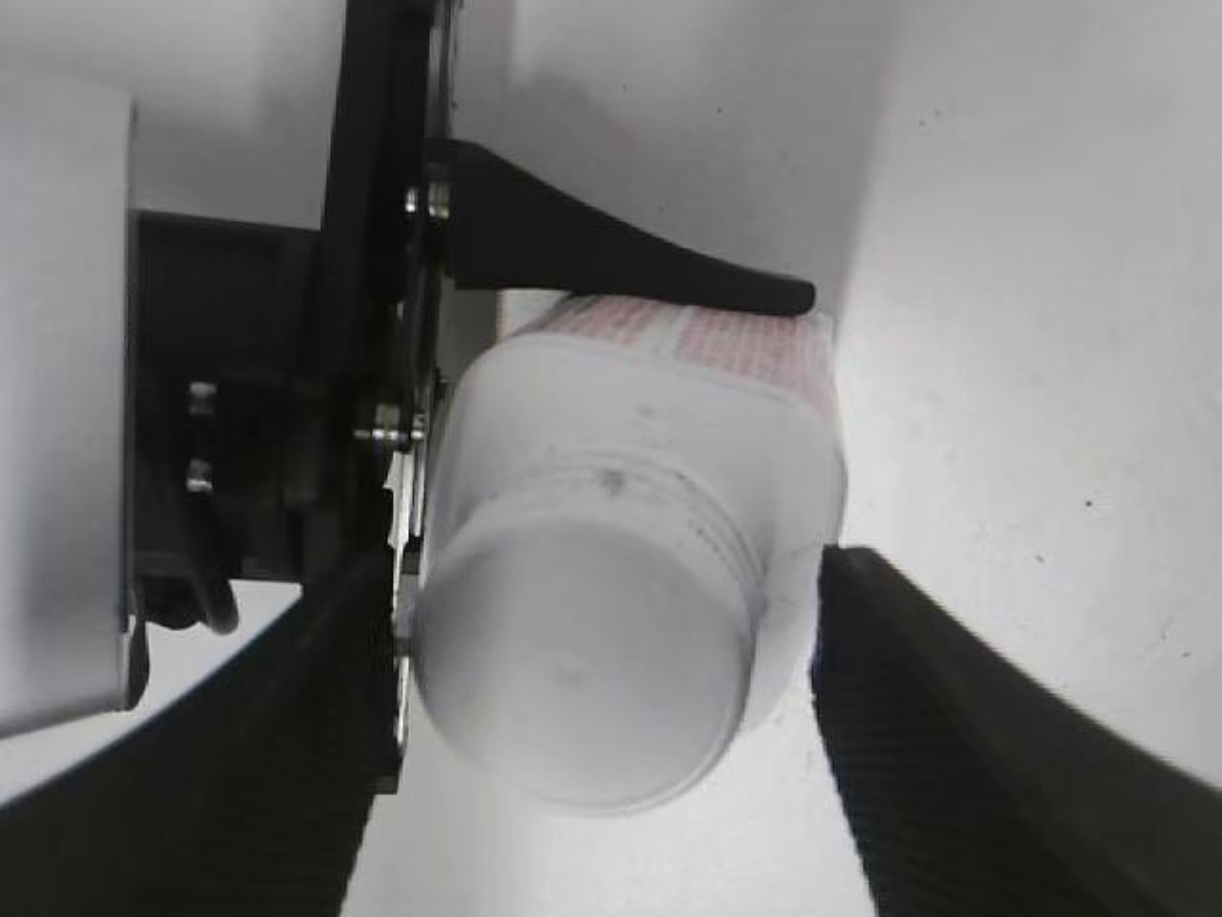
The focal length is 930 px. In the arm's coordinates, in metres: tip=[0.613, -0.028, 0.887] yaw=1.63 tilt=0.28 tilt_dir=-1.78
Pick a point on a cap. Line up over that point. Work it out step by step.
Cap: at (583, 660)
Where the gripper would land: (607, 620)
Offset right in the picture ≈ 0.001 m
Offset up in the picture ≈ 0.008 m, after correcting for the viewing angle (in raw pixels, the point is below the landing spot)
Picture right, in the arm's axes = (cos(yaw), sin(yaw)) = (cos(1.63), sin(1.63)) = (-0.059, 0.998)
Picture up, in the arm's axes = (-sin(yaw), cos(yaw)) = (-0.998, -0.059)
Move = offset right × picture right + offset up × picture up = 0.001 × (-0.059, 0.998) + 0.008 × (-0.998, -0.059) = (-0.008, 0.001) m
New position = tip + move = (0.613, -0.028) + (-0.008, 0.001) = (0.605, -0.027) m
Length of the move = √((-0.008)² + 0.001²) = 0.008 m
Already lined up (within 0.02 m)? 0.008 < 0.02, so yes
